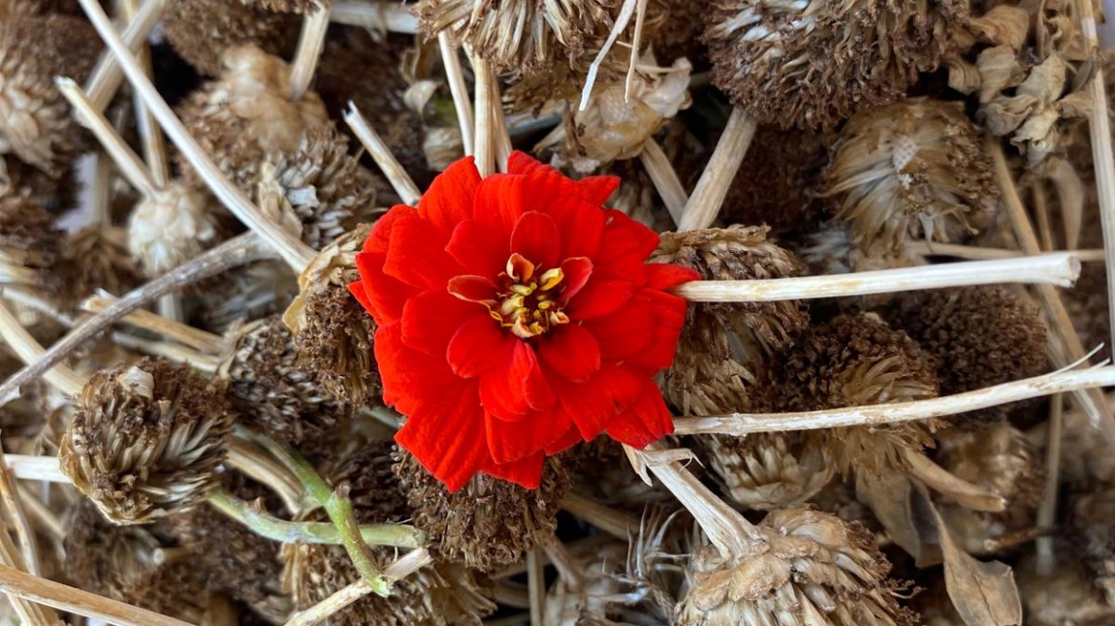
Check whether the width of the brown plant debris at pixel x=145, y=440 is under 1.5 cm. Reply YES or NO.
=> NO
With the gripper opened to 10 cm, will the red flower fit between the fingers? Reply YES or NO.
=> YES
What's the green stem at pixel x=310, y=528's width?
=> Approximately 0.3 cm
